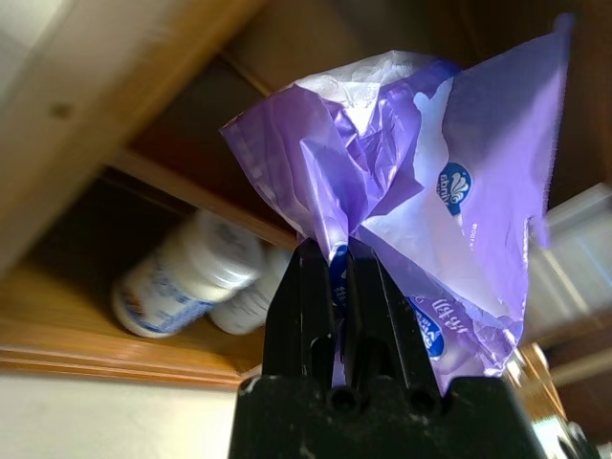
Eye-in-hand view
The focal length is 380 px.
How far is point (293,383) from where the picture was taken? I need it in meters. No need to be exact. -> 0.06 meters.
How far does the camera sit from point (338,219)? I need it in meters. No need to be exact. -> 0.10 meters.
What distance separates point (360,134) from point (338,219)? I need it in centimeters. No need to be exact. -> 2 centimeters.
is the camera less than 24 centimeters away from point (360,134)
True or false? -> True.
